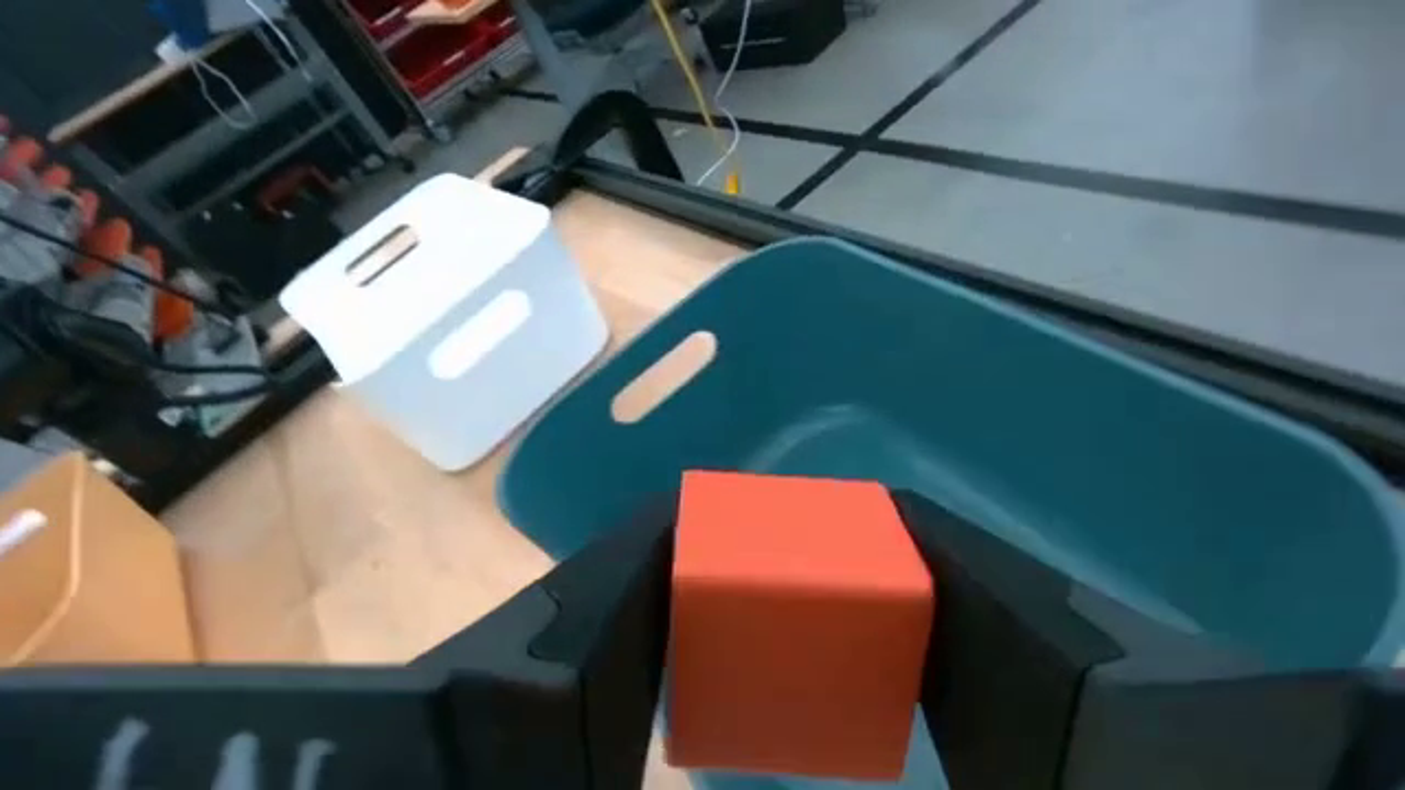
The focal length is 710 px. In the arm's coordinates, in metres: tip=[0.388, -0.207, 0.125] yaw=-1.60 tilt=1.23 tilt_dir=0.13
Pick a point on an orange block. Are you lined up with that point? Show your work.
Orange block: pixel (802, 582)
Spot straight below the gripper: (772, 521)
Offset right in the picture ≈ 0.009 m
Offset up in the picture ≈ -0.024 m
Picture right, in the arm's axes = (cos(yaw), sin(yaw)) = (cos(-1.60), sin(-1.60)) = (-0.029, -1.000)
Picture up, in the arm's axes = (-sin(yaw), cos(yaw)) = (1.000, -0.029)
Move = offset right × picture right + offset up × picture up = 0.009 × (-0.029, -1.000) + (-0.024) × (1.000, -0.029) = (-0.024, -0.008) m
Goal = tip + move = (0.388, -0.207) + (-0.024, -0.008) = (0.364, -0.215) m
Length of the move = √((-0.024)² + (-0.008)²) = 0.025 m
Lined up (within 0.02 m)? 0.025 ≥ 0.02, so no
